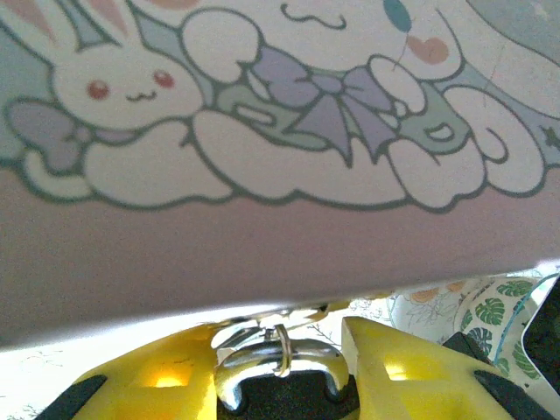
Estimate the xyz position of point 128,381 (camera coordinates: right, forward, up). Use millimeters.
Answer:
(-29, 63, -32)

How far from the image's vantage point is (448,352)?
7.0 cm

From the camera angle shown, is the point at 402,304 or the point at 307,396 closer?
the point at 307,396

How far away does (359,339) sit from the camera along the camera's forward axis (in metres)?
0.077

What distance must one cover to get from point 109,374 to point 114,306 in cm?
2.8

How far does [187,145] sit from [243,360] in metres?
0.050

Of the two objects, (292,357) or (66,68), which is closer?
(66,68)

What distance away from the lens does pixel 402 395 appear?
5.7 cm

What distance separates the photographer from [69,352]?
155 millimetres

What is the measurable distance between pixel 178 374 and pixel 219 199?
0.044 meters

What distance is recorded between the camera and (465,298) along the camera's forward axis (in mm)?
302

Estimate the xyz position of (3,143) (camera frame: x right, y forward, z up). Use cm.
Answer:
(-3.8, 4.6, 0.9)

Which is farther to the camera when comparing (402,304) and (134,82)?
(402,304)

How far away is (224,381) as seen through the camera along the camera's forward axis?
0.236 feet

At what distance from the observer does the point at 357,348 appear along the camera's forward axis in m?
0.073

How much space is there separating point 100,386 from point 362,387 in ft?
0.160

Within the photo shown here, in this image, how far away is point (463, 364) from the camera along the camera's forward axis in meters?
0.065
